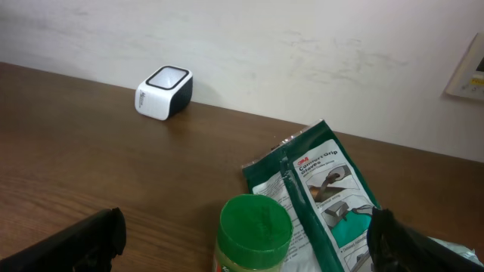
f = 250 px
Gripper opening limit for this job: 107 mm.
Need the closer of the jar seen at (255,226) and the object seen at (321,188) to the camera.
the jar
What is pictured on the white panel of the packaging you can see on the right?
It has pictures of what look like tools printed on it.
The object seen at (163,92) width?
0.118 m
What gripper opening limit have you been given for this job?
My gripper opening limit for this job is 107 mm.
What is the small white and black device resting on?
It is resting on the brown wooden surface.
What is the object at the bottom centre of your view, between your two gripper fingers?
A container with a green lid.
